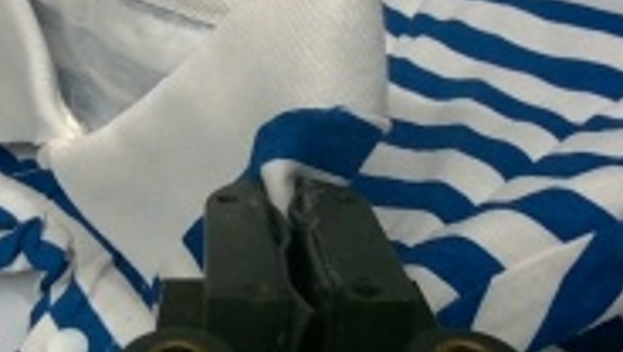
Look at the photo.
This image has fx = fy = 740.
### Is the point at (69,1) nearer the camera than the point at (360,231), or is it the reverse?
The point at (360,231), I think.

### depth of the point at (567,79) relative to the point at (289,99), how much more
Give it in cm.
About 10.0 cm.

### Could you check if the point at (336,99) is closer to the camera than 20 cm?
Yep

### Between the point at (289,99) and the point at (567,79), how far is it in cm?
12.4 cm

